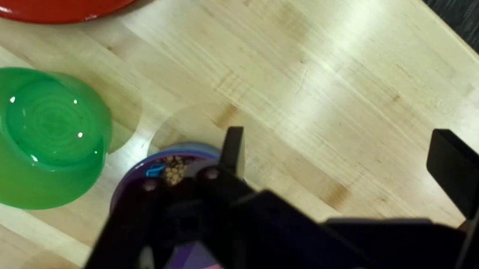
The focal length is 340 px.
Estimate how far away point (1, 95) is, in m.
0.283
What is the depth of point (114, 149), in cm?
31.7
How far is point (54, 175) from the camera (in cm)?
30.7
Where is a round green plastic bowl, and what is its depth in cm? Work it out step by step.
Position in the image: (44, 113)
Endpoints: (45, 73), (45, 208)
Apparent span = 208 − 73 = 135 px
True span ≈ 11.3 cm
Depth = focal length × true span ÷ apparent span = 340 × 11.3 ÷ 135 = 28.5 cm
